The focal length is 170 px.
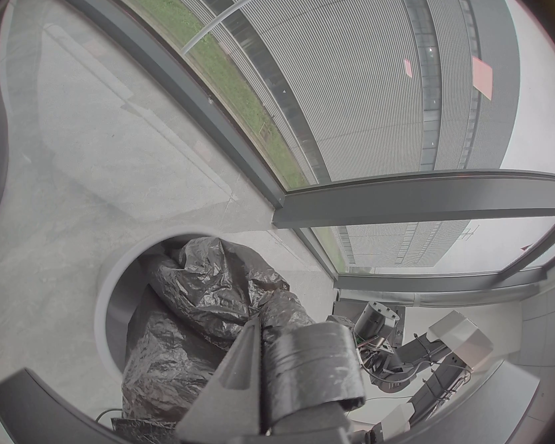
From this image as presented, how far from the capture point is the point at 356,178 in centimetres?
66.3

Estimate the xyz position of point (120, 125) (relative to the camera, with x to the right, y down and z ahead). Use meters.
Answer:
(-0.344, -0.225, 0.264)

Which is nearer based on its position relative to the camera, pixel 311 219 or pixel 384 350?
pixel 384 350

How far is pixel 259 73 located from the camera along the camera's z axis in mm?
385

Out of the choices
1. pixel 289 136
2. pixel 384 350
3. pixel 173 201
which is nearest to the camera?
pixel 384 350

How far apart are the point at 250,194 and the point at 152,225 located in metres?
0.40

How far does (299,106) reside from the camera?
0.46m

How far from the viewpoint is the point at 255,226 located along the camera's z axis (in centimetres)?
68.0

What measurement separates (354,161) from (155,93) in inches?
26.30

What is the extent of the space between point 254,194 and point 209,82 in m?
0.43

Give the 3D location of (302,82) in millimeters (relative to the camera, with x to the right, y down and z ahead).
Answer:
(74, -374, 394)

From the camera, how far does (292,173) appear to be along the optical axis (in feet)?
2.35

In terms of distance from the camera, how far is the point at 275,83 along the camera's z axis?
1.334 feet

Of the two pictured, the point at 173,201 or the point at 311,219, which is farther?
the point at 311,219

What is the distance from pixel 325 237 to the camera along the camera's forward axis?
47.12 inches

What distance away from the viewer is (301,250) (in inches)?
42.09

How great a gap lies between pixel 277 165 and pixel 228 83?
0.36 metres

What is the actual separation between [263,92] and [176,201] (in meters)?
0.39

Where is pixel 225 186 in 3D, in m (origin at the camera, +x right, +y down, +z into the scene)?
(-0.172, -0.121, 0.551)

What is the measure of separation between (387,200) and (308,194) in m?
0.33

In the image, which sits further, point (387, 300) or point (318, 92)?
point (387, 300)

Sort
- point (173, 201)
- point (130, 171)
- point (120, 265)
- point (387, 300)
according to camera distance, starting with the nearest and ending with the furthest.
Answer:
point (120, 265)
point (130, 171)
point (173, 201)
point (387, 300)

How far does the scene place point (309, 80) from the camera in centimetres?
38.4
